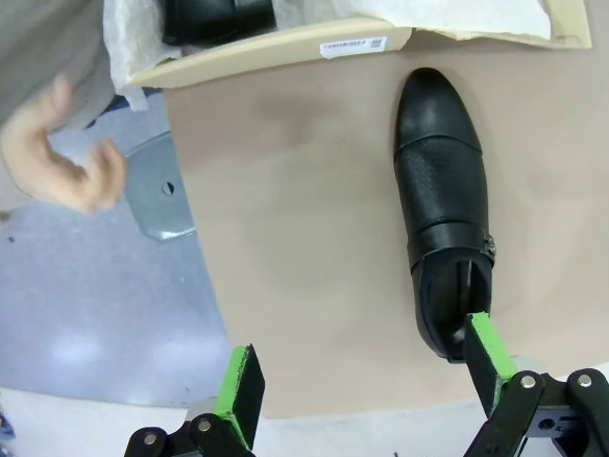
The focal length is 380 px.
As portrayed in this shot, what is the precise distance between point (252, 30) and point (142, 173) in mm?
736

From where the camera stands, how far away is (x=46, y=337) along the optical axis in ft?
5.559

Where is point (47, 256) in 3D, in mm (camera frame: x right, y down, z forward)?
(-1233, 112, 1516)

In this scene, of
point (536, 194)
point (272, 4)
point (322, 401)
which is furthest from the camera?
point (322, 401)

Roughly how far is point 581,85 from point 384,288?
0.317m

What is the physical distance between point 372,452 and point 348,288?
1.641 meters

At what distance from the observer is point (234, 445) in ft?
0.266

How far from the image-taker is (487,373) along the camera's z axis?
98 mm

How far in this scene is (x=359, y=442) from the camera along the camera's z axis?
1619mm

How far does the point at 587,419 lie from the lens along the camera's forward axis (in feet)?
0.218

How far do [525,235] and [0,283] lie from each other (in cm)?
235.0

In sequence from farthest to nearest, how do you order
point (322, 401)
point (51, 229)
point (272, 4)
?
1. point (51, 229)
2. point (322, 401)
3. point (272, 4)

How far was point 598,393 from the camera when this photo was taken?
7.1cm

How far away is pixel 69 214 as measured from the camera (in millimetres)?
1428

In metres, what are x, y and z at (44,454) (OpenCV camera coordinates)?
(-2.101, 1.755, 2.099)

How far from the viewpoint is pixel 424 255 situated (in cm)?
30.3

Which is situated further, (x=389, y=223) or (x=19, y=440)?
(x=19, y=440)

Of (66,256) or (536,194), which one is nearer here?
(536,194)

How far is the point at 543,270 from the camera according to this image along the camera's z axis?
370 millimetres

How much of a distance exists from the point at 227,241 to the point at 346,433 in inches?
61.54

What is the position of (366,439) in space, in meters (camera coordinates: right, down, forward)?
(0.302, 1.018, 1.608)

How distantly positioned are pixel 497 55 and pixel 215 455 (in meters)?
0.387

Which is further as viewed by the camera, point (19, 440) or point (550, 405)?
point (19, 440)
